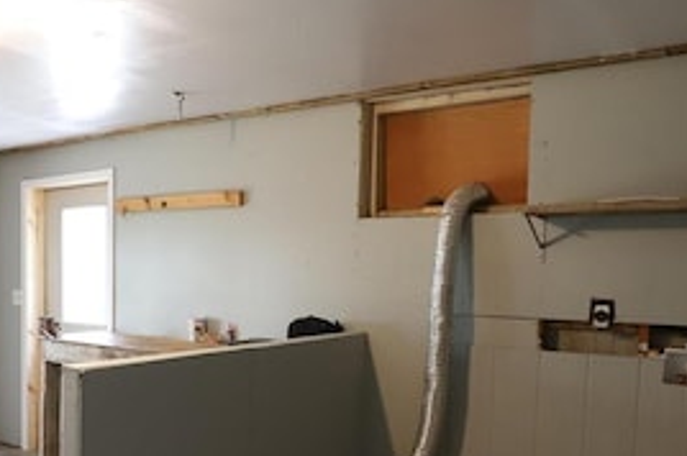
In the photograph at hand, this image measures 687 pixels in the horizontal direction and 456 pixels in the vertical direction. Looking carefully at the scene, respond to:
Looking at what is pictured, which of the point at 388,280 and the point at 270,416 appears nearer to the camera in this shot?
the point at 270,416

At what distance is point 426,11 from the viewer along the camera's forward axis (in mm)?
2920

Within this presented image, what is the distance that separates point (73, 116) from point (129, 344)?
1427 millimetres

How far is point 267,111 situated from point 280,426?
1.91 metres

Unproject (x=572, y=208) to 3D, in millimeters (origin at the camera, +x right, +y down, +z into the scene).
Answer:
(934, -59, 3456)

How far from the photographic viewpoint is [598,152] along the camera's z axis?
363cm

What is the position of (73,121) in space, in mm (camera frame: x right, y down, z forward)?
(-1707, -665, 4630)

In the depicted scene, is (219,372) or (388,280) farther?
(388,280)

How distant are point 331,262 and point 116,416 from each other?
1908 mm

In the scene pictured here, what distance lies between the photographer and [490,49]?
135 inches

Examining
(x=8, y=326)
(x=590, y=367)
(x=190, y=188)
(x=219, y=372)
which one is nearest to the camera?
(x=219, y=372)

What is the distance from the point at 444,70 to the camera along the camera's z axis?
373 cm

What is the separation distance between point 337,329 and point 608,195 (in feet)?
4.65

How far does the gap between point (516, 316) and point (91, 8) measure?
7.64ft

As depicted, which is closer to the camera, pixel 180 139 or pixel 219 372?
pixel 219 372

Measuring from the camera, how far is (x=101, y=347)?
13.6 ft

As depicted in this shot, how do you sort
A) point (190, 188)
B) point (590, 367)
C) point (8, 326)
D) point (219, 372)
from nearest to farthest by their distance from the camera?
point (219, 372) < point (590, 367) < point (190, 188) < point (8, 326)

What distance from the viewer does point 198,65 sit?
3463 mm

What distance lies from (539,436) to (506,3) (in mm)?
1926

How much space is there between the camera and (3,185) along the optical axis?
18.7ft

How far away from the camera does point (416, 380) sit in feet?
12.9

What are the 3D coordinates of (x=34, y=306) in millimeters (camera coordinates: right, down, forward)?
(-2418, 605, 5567)

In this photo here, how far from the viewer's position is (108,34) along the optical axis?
117 inches
